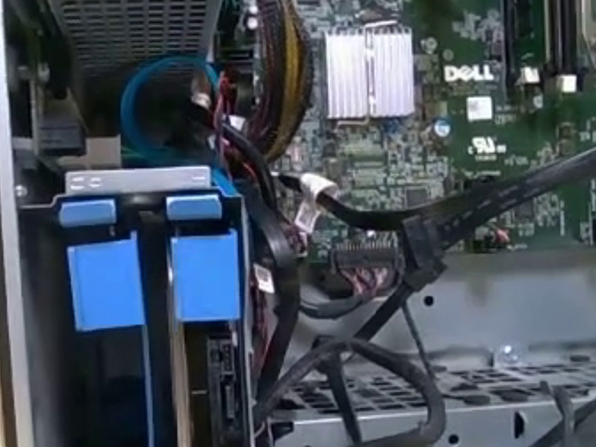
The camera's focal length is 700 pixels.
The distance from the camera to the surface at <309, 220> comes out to 27 centimeters.
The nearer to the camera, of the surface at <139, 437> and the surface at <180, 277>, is the surface at <180, 277>.
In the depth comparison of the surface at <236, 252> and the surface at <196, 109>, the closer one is the surface at <236, 252>.
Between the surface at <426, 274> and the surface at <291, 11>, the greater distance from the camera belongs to the surface at <426, 274>.
